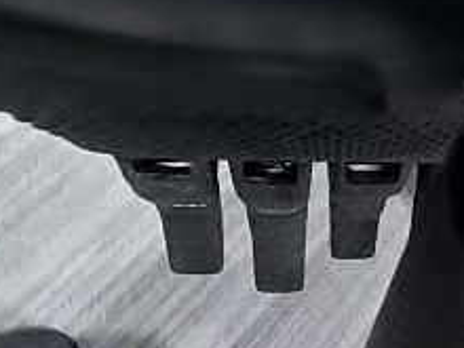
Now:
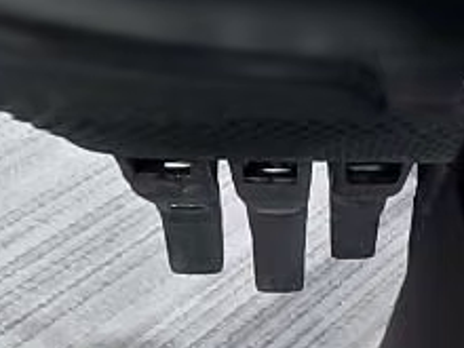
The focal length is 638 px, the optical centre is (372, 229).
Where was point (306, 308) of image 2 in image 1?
hidden
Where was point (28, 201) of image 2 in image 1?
out of view
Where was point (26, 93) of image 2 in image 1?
on the gripper
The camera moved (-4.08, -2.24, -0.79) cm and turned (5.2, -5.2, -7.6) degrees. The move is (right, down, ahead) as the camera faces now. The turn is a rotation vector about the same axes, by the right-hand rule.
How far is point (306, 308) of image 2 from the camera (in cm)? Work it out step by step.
In image 1: hidden, so can't triangulate
Estimated depth ~ 64.0 cm
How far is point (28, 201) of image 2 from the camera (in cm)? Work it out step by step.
In image 1: out of view, so can't triangulate
Estimated depth ~ 55.3 cm
